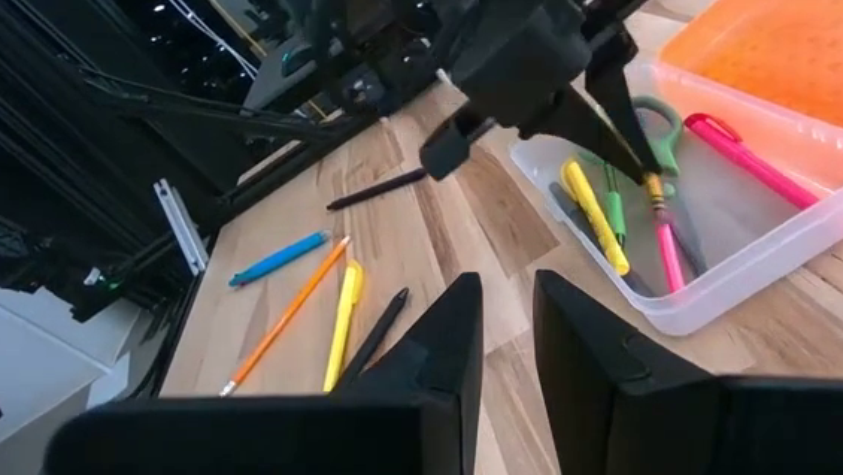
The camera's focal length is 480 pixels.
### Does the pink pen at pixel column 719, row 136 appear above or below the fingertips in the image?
Above.

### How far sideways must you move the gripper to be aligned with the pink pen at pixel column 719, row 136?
Right: 6 inches.

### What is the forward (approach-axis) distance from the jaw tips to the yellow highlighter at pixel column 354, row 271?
Approximately 11 inches.

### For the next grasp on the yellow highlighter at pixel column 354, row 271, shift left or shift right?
Left.

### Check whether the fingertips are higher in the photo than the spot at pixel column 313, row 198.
No.

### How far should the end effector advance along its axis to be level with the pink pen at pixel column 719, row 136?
Approximately 8 inches.

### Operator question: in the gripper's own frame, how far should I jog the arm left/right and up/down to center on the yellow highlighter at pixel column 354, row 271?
Left: 4 inches / down: 6 inches.

